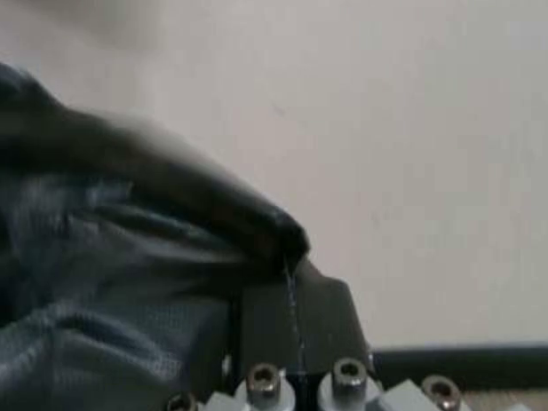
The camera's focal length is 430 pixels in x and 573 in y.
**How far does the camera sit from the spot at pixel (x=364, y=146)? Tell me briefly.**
37.9 cm, roughly.

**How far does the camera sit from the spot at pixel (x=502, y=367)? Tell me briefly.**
47.1 cm, roughly.

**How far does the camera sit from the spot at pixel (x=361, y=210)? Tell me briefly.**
41.1 cm, roughly.

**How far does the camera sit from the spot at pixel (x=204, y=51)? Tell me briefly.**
33.2 cm, roughly.

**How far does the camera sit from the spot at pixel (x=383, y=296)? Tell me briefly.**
46.5 cm, roughly.

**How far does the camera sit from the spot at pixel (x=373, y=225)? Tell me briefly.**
42.0 cm, roughly.

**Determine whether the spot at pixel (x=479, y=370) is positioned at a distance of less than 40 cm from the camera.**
no

